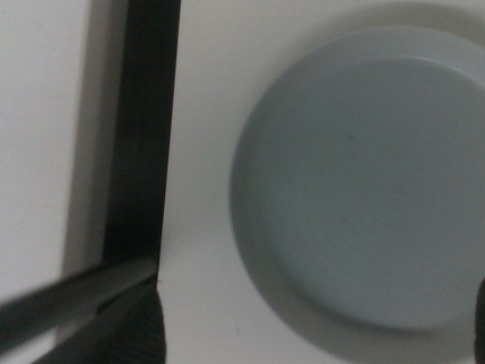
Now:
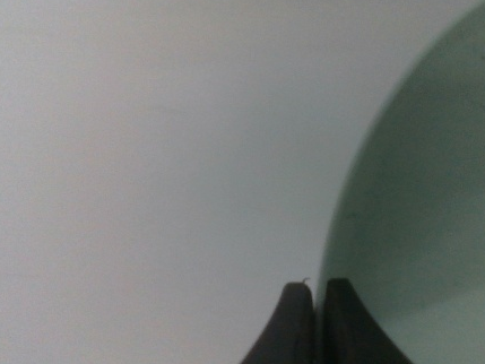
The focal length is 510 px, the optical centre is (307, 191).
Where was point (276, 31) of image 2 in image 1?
out of view
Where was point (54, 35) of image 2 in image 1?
out of view
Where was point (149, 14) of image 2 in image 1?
out of view
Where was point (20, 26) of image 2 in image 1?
out of view
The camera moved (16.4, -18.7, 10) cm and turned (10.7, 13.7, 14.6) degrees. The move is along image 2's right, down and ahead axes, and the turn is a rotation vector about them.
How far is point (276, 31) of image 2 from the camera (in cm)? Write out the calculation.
In image 1: out of view, so can't triangulate
Depth ≈ 28.5 cm
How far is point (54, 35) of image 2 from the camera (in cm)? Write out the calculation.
In image 1: out of view, so can't triangulate
Depth ≈ 26.6 cm
